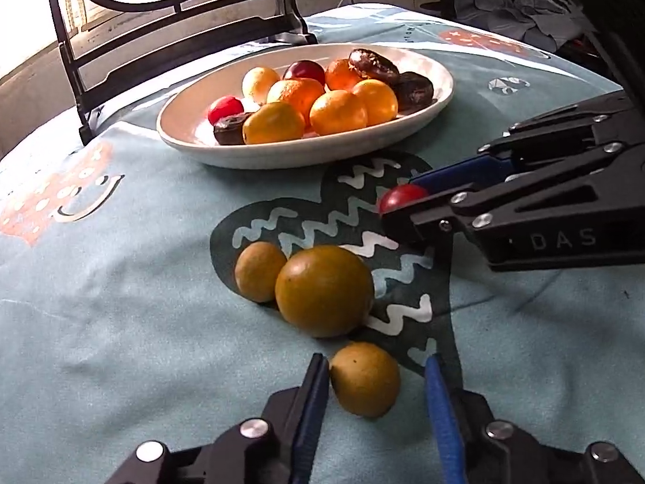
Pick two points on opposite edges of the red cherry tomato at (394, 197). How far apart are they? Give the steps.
True span ≈ 2.3 cm
Opposite edges: (378, 204), (421, 187)
Span in the image = √((421 - 378)² + (204 - 187)²) = 46 px
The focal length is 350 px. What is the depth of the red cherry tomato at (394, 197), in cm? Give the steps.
Depth = focal length × true span / span in the image = 350 × 2.3 / 46 = 17.5 cm
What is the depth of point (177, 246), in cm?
18.5
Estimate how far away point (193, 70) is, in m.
0.420
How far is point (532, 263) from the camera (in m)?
0.096
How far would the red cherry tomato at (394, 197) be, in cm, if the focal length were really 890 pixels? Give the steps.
Depth = focal length × true span / span in the image = 890 × 2.3 / 46 = 44.5 cm
